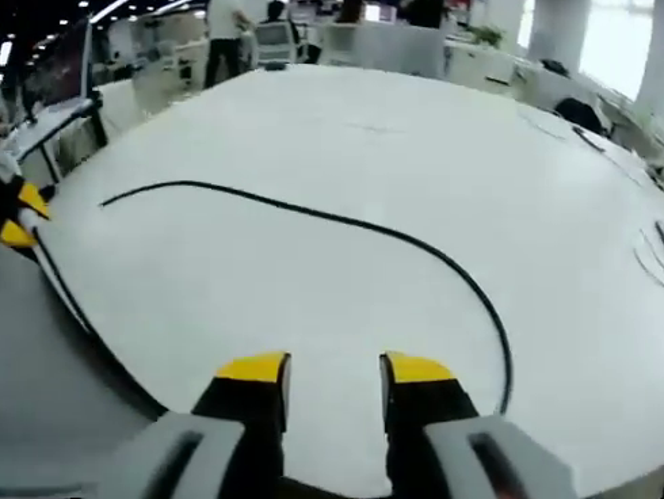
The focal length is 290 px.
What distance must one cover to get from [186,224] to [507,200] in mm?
468

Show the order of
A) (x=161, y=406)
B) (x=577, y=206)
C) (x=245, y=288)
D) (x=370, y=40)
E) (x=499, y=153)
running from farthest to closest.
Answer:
(x=370, y=40) → (x=499, y=153) → (x=577, y=206) → (x=245, y=288) → (x=161, y=406)

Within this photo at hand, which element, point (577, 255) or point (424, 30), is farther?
point (424, 30)

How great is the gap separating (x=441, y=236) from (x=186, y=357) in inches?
11.97

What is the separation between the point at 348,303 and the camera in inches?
10.50

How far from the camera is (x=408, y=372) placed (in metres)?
0.090

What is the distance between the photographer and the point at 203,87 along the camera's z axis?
345.7 cm

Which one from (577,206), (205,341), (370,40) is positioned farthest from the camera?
(370,40)

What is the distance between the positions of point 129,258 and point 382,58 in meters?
1.426

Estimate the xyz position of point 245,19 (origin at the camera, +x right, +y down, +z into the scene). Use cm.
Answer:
(-113.5, -288.6, 264.7)

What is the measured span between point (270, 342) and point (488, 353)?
0.647 ft

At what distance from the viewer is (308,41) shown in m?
2.628

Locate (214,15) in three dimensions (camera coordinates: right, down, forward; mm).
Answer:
(-1599, -3039, 2596)

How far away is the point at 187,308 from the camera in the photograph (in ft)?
0.850

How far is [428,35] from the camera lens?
3.399 feet

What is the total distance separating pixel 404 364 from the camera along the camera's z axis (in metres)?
0.095

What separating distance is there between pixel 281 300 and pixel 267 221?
0.117m

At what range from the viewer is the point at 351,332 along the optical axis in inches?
9.65

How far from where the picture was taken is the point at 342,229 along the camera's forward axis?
0.336 metres

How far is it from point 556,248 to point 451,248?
0.555 feet

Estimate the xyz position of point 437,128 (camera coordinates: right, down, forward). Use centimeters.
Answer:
(22.8, -26.2, 55.3)

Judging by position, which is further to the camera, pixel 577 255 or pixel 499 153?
pixel 499 153

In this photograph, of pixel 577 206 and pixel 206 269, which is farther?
pixel 577 206
